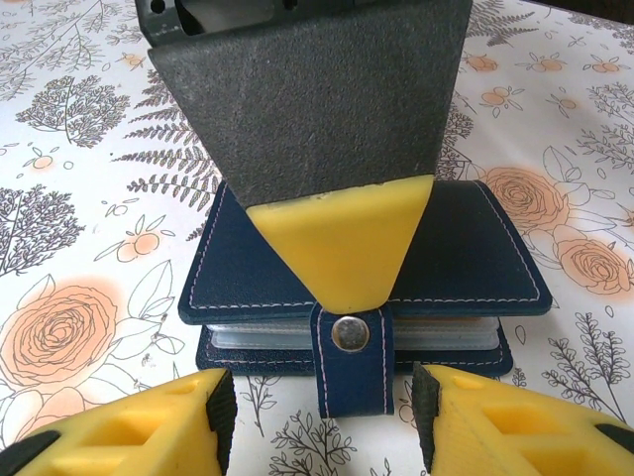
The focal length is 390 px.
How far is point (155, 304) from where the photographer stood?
14.2cm

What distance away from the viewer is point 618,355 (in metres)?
0.131

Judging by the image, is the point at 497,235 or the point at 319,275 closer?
the point at 319,275

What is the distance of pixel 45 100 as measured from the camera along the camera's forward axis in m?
0.220

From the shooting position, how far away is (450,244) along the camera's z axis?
0.121 metres

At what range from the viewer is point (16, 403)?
0.121m

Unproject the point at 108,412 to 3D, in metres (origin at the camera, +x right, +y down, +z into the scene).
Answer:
(-0.038, 0.031, 0.069)

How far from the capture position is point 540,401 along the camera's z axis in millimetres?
70

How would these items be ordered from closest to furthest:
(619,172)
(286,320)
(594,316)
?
(286,320) < (594,316) < (619,172)

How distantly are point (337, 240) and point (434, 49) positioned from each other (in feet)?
0.126

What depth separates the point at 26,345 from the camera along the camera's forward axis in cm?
13.3

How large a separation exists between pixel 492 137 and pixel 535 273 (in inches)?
4.48

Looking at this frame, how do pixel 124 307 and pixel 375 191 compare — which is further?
pixel 124 307

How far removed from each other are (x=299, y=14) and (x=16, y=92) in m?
0.240

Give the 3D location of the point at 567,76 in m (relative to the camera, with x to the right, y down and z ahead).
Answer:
(0.154, -0.100, 0.237)

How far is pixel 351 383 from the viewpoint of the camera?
0.339 ft

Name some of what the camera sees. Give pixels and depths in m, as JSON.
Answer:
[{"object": "card holder", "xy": [466, 253], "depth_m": 0.117}, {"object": "snap strap", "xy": [354, 362], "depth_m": 0.101}]

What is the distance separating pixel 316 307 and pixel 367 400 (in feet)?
0.099
